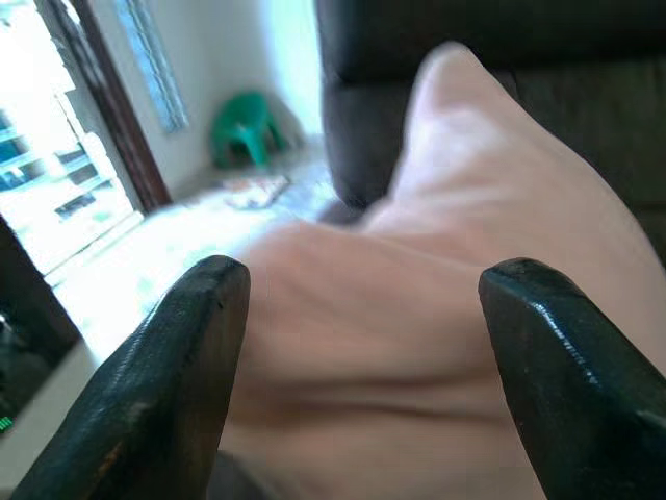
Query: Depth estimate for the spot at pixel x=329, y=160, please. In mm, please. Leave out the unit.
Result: 674
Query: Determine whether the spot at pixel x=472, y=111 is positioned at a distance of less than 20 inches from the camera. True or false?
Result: True.
